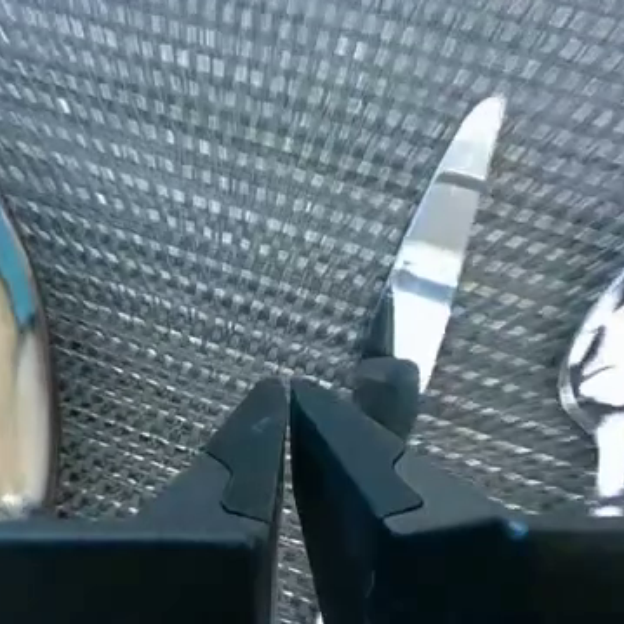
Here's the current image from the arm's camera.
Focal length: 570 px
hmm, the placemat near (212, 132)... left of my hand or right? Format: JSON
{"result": "left"}
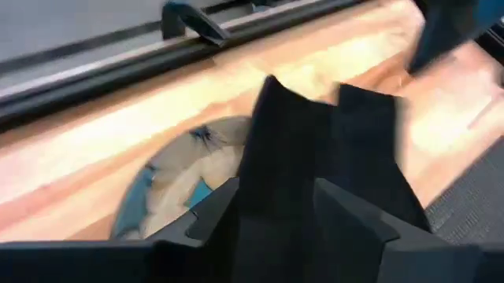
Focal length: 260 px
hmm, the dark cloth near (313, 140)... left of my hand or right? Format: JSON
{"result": "right"}
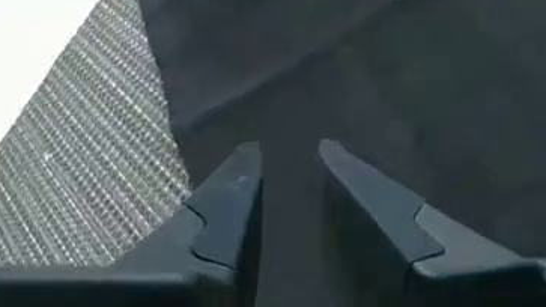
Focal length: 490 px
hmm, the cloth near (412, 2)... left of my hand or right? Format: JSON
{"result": "right"}
